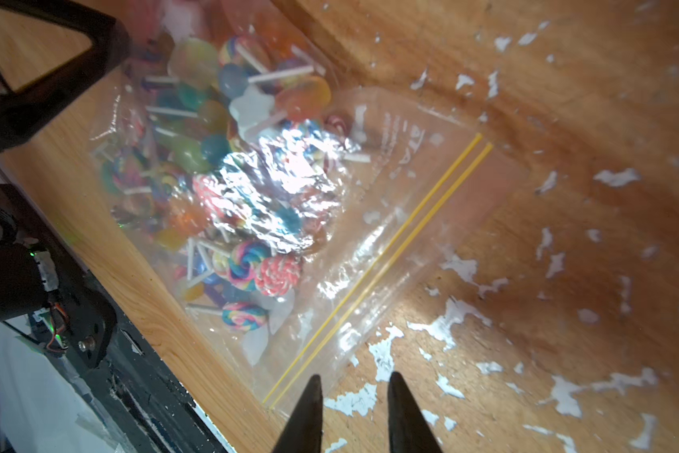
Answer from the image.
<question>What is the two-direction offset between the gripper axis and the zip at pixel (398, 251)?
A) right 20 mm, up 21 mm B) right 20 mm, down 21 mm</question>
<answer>A</answer>
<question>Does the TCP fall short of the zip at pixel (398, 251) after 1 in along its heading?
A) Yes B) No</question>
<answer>A</answer>
